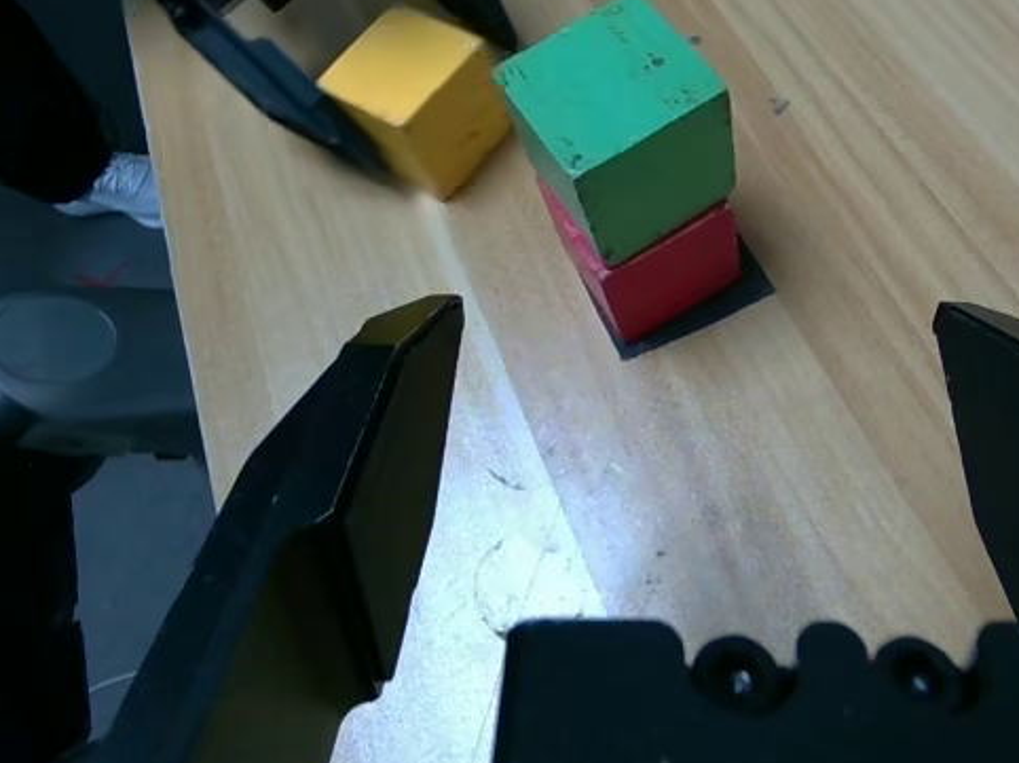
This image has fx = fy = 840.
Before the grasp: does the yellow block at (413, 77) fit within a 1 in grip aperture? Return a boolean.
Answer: False
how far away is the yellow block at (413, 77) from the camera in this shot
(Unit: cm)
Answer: 26.3 cm.
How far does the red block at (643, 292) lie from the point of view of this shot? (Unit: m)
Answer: 0.233 m.
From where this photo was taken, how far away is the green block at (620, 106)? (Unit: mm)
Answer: 191 mm.
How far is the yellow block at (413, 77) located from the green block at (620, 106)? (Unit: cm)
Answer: 10.1 cm.
